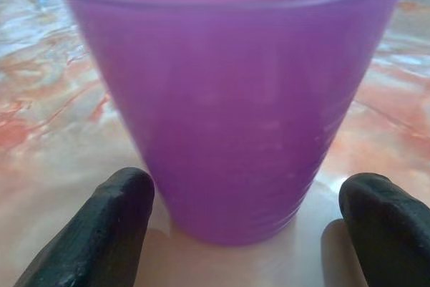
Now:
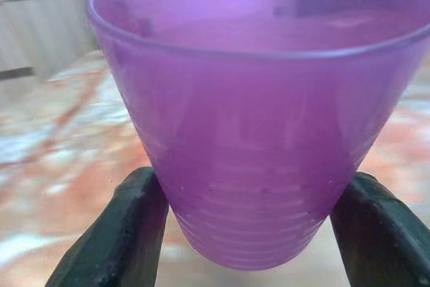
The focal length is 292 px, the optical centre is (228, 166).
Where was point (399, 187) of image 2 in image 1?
hidden
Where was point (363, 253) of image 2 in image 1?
on the gripper
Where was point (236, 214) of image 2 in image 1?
moved
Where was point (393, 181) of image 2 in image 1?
hidden
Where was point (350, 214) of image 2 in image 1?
on the gripper
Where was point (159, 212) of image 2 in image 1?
on the gripper
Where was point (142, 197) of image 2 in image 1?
on the gripper
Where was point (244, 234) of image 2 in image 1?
moved
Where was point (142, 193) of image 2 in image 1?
on the gripper
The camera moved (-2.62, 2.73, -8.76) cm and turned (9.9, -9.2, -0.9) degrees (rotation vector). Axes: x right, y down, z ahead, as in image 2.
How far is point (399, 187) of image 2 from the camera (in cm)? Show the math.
Match in image 1: hidden, so can't triangulate
Depth by eye ≈ 18.6 cm
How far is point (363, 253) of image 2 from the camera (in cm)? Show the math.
Match in image 1: it moves with the camera, so can't triangulate
Depth by eye ≈ 7.1 cm
